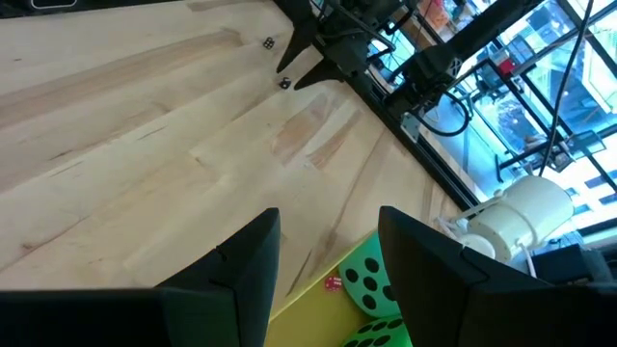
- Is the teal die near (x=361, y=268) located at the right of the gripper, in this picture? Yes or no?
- yes
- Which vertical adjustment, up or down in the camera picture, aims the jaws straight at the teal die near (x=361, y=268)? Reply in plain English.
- In image space, the end effector points at the teal die near (x=361, y=268) after moving down.
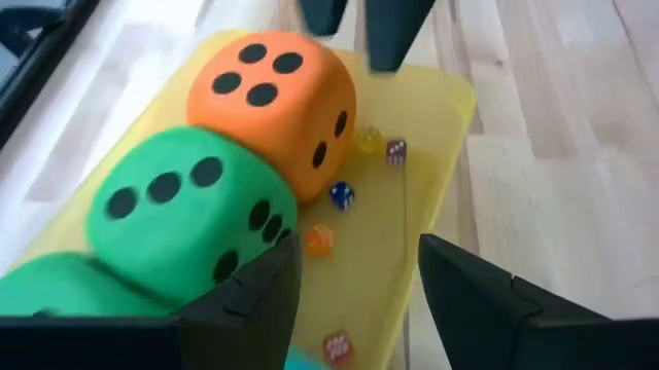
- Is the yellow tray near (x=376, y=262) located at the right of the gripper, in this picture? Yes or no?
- yes
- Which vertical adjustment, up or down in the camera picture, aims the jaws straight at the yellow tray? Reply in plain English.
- In image space, the end effector points at the yellow tray after moving down.
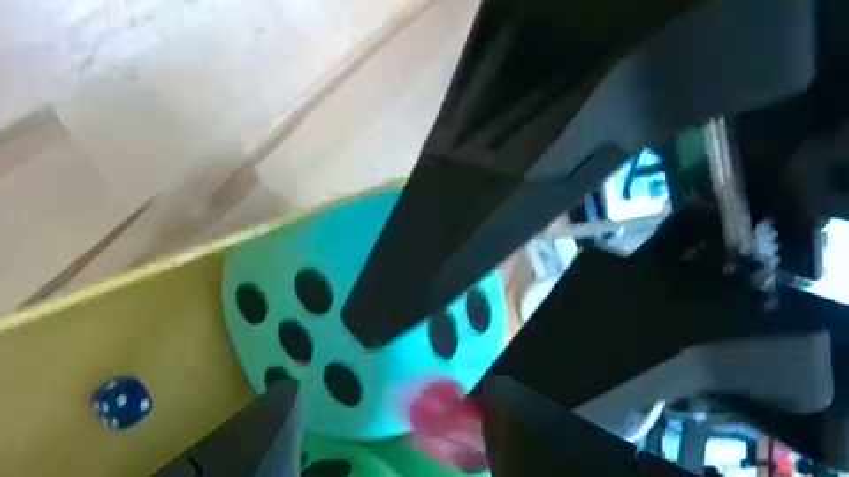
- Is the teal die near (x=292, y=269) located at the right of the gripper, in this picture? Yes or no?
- no
